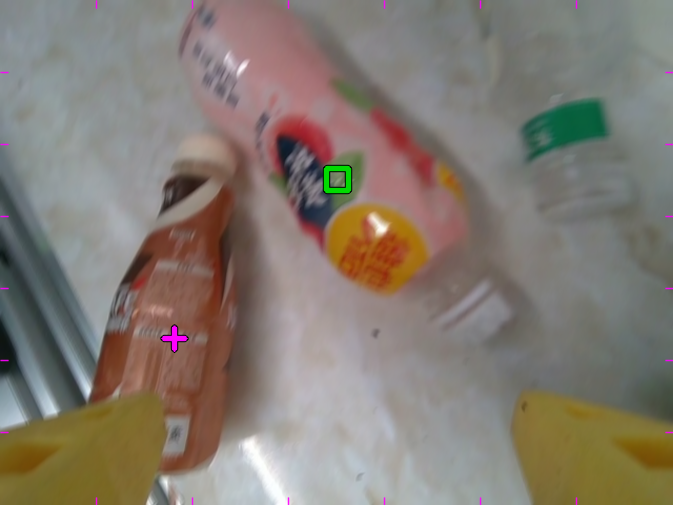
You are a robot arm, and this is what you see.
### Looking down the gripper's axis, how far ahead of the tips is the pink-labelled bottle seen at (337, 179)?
10.0cm.

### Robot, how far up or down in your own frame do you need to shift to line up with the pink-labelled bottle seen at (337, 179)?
Up 2.7cm.

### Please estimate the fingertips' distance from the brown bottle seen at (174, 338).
10.5cm.

